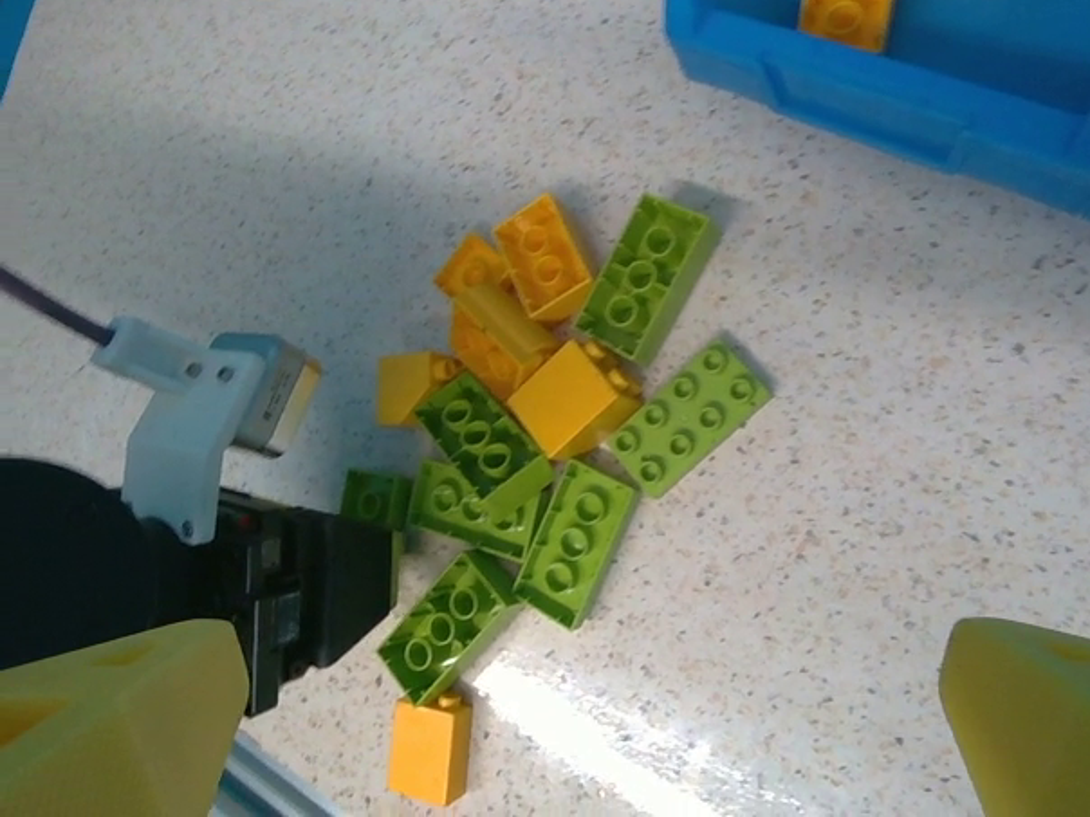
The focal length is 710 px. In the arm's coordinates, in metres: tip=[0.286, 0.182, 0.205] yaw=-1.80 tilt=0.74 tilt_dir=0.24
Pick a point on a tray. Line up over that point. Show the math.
Tray: at (849, 87)
Spot straight below the gripper: (786, 567)
Gap right in the image ≈ 0.037 m
Gap up in the image ≈ 0.158 m
Image right, in the arm's axes = (cos(yaw), sin(yaw)) = (cos(-1.80), sin(-1.80)) = (-0.227, -0.974)
Image up, in the arm's axes = (-sin(yaw), cos(yaw)) = (0.974, -0.227)
Move = gap right × image right + gap up × image up = 0.037 × (-0.227, -0.974) + 0.158 × (0.974, -0.227) = (0.145, -0.072) m
Target = tip + move = (0.286, 0.182) + (0.145, -0.072) = (0.431, 0.110) m
Distance to move = √(0.145² + (-0.072)²) = 0.162 m
Lined up already (within 0.02 m)? 0.162 ≥ 0.02, so no
